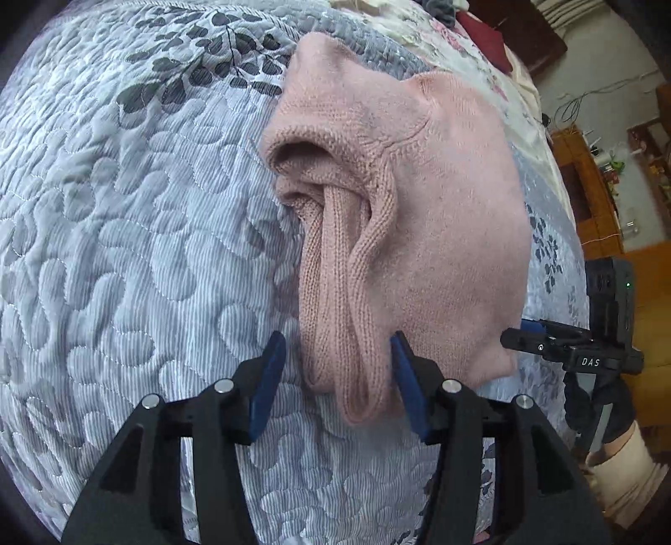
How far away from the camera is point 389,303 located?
12.7 cm

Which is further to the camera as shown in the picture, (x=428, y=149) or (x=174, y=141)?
(x=428, y=149)

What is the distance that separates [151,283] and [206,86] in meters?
0.145

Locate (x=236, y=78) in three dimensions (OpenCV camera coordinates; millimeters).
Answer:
(-78, -153, 144)

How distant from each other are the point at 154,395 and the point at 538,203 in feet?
2.103

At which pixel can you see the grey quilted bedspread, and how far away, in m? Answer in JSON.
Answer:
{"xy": [125, 251], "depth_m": 0.091}

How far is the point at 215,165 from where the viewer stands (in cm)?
12.7

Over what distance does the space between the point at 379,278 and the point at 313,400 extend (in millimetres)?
74

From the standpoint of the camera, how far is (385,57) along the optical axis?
25.2cm

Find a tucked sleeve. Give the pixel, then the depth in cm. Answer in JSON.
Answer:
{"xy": [335, 293], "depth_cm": 12.1}

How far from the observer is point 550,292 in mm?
359

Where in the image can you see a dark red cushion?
[482, 29]

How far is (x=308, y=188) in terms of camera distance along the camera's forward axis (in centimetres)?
13.2

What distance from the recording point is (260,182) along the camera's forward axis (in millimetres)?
139

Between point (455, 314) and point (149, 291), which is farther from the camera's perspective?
point (455, 314)

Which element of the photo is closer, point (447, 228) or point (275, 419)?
point (275, 419)

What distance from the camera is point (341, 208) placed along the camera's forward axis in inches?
5.03

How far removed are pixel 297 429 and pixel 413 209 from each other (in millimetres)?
135

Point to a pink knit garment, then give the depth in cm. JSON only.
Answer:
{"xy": [440, 218], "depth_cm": 14.3}

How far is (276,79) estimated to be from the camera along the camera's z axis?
166 mm

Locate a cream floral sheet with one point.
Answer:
(419, 21)

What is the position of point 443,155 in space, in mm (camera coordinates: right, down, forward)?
(73, -83, 153)
